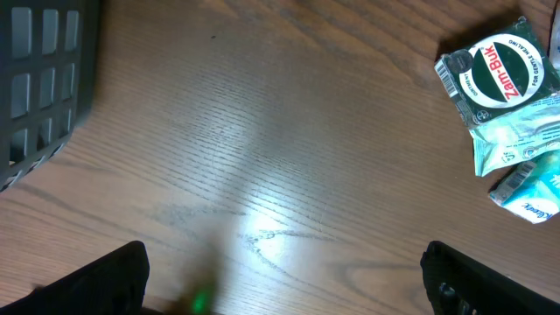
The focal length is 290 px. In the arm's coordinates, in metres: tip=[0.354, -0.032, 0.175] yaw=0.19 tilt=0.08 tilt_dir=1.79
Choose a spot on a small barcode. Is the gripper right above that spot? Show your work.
Small barcode: at (440, 66)
Going straight down, the gripper lands at: (281, 122)
Gap right in the picture ≈ 0.129 m
Gap up in the picture ≈ 0.053 m
Picture right, in the arm's axes = (cos(yaw), sin(yaw)) = (cos(0.19), sin(0.19)) = (0.982, 0.189)
Picture up, in the arm's axes = (-sin(yaw), cos(yaw)) = (-0.189, 0.982)
Move = gap right × picture right + gap up × picture up = 0.129 × (0.982, 0.189) + 0.053 × (-0.189, 0.982) = (0.117, 0.076) m
Goal = tip + move = (0.354, -0.032) + (0.117, 0.076) = (0.471, 0.044) m
Length of the move = √(0.117² + 0.076²) = 0.140 m
Lined up (within 0.02 m)? 0.140 ≥ 0.02, so no
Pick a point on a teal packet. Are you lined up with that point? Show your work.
Teal packet: at (526, 193)
Going straight down, the gripper lands at: (281, 122)
Gap right in the picture ≈ 0.226 m
Gap up in the picture ≈ -0.056 m
Picture right, in the arm's axes = (cos(yaw), sin(yaw)) = (cos(0.19), sin(0.19)) = (0.982, 0.189)
Picture up, in the arm's axes = (-sin(yaw), cos(yaw)) = (-0.189, 0.982)
Move = gap right × picture right + gap up × picture up = 0.226 × (0.982, 0.189) + (-0.056) × (-0.189, 0.982) = (0.233, -0.012) m
Goal = tip + move = (0.354, -0.032) + (0.233, -0.012) = (0.587, -0.044) m
Length of the move = √(0.233² + (-0.012)²) = 0.233 m
Lined up (within 0.02 m)? 0.233 ≥ 0.02, so no
